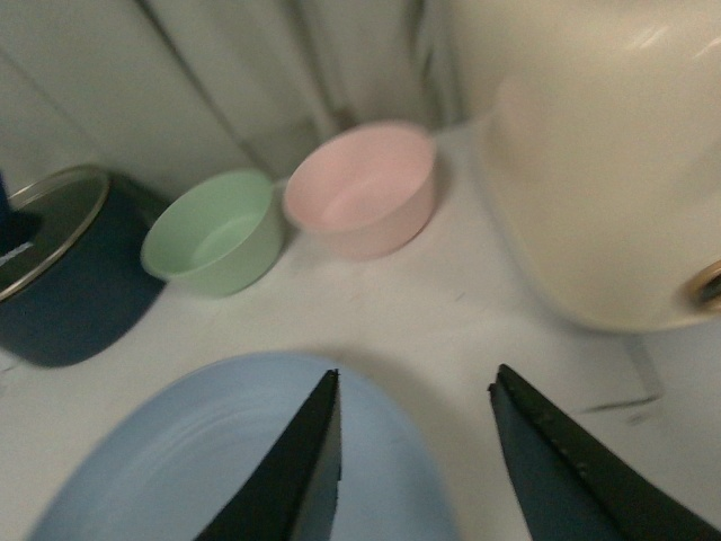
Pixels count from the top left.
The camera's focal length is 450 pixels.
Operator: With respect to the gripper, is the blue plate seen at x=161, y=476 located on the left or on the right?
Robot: Left.
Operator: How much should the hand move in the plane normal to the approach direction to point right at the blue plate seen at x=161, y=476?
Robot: Left: 5.1 in, down: 6.7 in.
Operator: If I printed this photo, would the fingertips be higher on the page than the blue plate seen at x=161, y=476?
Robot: Yes.
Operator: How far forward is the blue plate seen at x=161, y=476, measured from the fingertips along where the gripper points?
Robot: 3.8 in.
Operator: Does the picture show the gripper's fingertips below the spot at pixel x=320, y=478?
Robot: No.
